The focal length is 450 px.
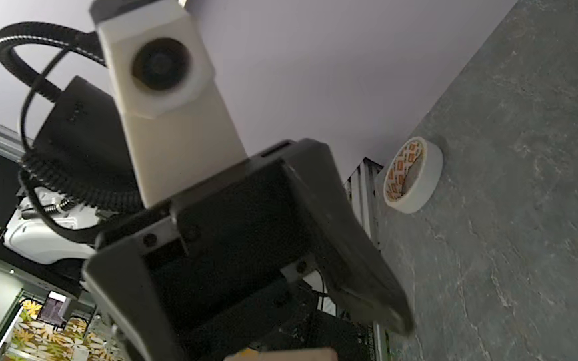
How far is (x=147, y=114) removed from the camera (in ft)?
0.548

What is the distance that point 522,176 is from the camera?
0.427m

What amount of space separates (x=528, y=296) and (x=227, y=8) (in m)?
0.507

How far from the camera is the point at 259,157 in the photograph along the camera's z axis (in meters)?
0.192

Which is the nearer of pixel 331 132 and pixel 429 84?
pixel 429 84

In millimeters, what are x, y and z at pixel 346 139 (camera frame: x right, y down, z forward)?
(94, -67, 751)

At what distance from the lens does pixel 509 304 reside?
1.271 ft

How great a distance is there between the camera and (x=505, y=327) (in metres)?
0.384

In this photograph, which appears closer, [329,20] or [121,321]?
[121,321]

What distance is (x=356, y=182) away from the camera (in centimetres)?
77.2

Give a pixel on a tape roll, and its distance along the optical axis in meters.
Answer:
(411, 176), 0.585 meters

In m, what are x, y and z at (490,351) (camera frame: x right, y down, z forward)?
(0.164, 0.129, 0.389)

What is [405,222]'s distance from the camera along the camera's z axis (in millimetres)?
590

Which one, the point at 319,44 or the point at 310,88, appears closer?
the point at 319,44

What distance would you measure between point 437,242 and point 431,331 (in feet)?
0.298

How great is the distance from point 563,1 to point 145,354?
0.502 metres

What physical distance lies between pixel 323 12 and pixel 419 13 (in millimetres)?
131

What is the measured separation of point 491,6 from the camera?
23.08 inches
